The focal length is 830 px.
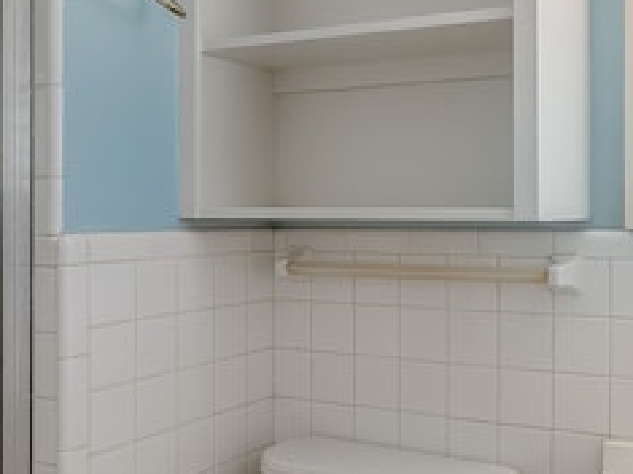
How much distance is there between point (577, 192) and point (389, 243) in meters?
0.41

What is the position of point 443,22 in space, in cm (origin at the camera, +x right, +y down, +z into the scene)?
(21, -36, 137)

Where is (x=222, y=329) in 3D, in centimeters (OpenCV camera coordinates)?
(-18, 18, 166)

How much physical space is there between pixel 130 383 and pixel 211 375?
21cm

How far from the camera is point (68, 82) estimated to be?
4.46ft

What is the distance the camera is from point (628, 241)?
1.40m

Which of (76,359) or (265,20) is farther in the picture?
(265,20)

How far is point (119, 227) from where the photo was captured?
145 cm

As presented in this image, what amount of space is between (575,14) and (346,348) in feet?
2.58

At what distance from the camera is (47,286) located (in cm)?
135

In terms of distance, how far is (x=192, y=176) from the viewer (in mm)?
1551

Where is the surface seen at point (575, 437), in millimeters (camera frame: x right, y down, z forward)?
(467, 360, 1449)

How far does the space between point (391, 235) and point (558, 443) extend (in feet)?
1.67

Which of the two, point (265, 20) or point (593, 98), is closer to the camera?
point (593, 98)

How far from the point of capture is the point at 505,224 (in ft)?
4.91

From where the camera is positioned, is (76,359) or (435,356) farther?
(435,356)

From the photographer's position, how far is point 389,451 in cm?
160

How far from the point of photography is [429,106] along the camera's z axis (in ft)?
5.27

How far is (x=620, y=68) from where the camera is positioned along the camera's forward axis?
141 cm

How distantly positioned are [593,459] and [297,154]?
85 centimetres

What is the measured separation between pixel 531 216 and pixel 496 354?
352 millimetres
